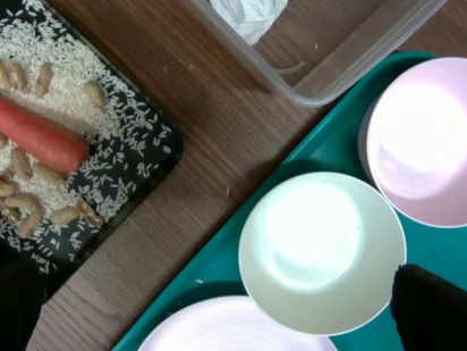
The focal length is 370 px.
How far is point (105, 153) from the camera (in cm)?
30.0
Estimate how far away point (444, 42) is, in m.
0.299
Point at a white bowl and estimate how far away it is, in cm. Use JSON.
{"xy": [322, 252], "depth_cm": 29.7}
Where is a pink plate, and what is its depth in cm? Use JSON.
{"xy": [223, 324], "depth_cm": 30.6}
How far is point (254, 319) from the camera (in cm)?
30.4
